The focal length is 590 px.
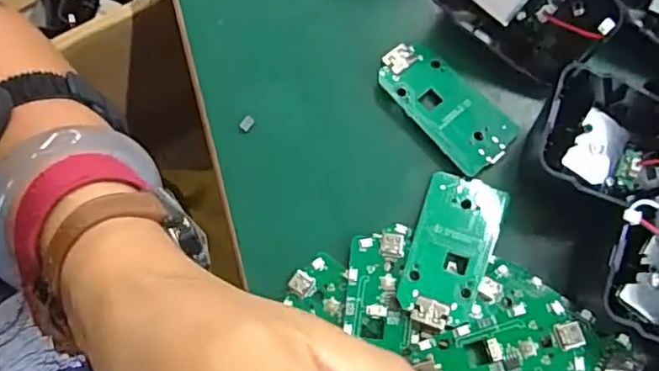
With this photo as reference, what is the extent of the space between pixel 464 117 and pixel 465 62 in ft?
0.089

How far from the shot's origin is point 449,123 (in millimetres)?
248

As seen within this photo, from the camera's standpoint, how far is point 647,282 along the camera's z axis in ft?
0.694

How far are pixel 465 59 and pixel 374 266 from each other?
0.327ft

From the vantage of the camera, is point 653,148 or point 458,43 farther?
point 458,43

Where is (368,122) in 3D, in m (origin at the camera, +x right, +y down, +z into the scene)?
(0.017, -0.027, 0.255)

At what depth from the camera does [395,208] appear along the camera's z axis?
0.797 ft

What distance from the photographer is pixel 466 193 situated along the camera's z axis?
9.46 inches

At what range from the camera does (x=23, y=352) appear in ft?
0.848

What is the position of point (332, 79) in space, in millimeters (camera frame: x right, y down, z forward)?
(2, -45, 259)

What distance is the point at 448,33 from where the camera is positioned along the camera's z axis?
26.0 cm

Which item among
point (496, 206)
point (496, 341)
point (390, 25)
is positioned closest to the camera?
point (496, 341)

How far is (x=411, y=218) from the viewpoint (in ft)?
0.794

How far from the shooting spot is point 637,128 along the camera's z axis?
0.761 ft

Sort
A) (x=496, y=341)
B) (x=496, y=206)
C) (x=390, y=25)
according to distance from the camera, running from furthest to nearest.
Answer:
(x=390, y=25) > (x=496, y=206) > (x=496, y=341)

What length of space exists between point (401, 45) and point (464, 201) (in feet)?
0.242

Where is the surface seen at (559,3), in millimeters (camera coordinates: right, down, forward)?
(95, -74, 247)

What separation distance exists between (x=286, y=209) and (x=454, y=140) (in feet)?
0.248

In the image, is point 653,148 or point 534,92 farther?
point 534,92

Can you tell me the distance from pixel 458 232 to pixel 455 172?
26 millimetres

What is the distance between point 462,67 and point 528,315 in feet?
0.360

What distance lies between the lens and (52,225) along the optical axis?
0.185 m

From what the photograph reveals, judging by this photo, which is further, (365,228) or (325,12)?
(325,12)
